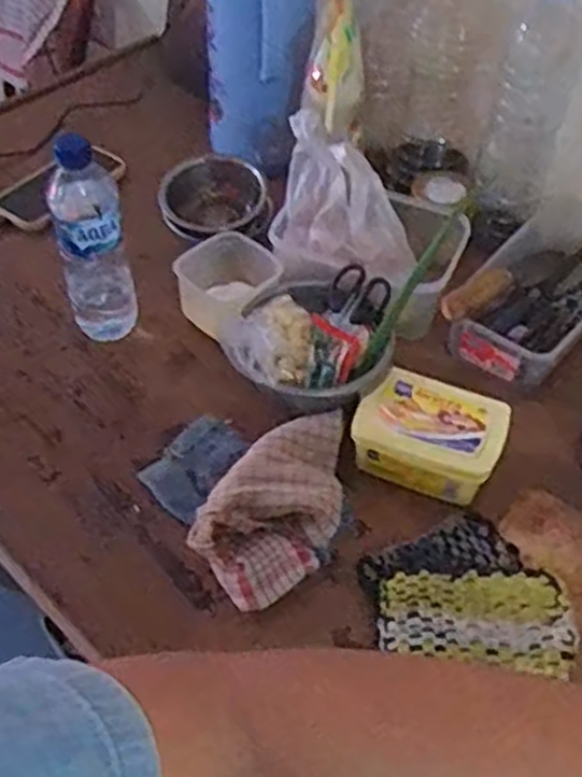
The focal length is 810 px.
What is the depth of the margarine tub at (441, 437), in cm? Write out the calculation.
Opposite edges: (355, 412), (499, 459)
Actual size ~ 14.1 cm
Size in the image = sqrt((499 - 355)**2 + (459 - 412)**2) = 151 px
Depth = focal length * actual size / size in the image = 810 * 14.1 / 151 = 75.6 cm
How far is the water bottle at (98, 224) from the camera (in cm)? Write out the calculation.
Opposite edges: (72, 132), (107, 342)
Actual size ~ 21.1 cm
Size in the image = sqrt((107 - 72)**2 + (342 - 132)**2) = 213 px
Depth = focal length * actual size / size in the image = 810 * 21.1 / 213 = 80.2 cm
